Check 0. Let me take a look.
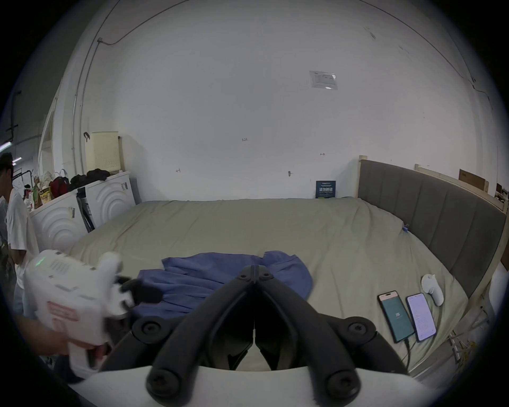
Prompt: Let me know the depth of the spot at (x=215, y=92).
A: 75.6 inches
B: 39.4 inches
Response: B

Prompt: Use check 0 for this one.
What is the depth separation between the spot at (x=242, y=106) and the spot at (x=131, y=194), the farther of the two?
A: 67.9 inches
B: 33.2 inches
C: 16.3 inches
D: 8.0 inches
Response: D

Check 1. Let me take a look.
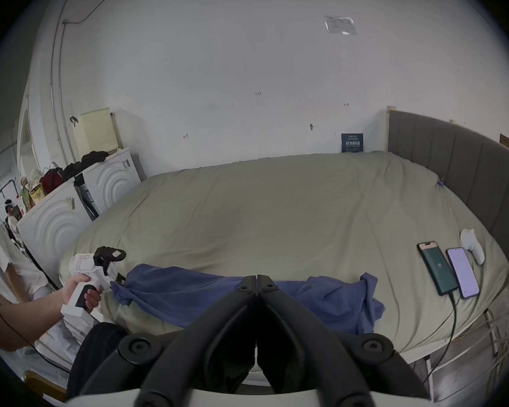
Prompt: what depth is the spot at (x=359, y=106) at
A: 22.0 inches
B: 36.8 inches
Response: B

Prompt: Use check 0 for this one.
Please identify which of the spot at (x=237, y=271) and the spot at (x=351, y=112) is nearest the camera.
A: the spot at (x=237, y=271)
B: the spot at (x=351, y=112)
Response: A

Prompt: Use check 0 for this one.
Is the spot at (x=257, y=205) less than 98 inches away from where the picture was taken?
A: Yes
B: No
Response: A

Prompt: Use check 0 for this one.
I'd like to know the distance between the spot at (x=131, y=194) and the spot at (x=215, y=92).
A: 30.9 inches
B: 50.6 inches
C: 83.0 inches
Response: B

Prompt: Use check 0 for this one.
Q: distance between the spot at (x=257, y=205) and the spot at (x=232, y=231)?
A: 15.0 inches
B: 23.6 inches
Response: A

